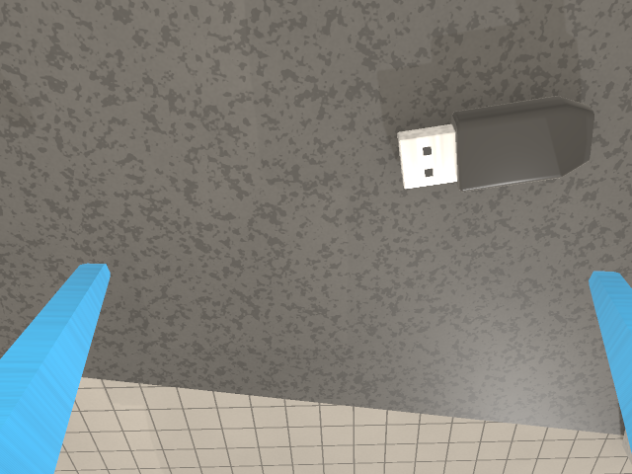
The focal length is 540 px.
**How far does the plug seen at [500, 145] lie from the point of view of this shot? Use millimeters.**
110 mm or so.

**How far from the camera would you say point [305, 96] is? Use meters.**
Looks like 0.113 m.

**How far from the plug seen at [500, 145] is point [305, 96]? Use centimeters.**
Around 4.2 cm.

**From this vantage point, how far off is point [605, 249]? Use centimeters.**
That's 13.4 cm.

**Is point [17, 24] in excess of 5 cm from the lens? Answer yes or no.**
yes

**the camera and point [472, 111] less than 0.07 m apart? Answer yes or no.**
no

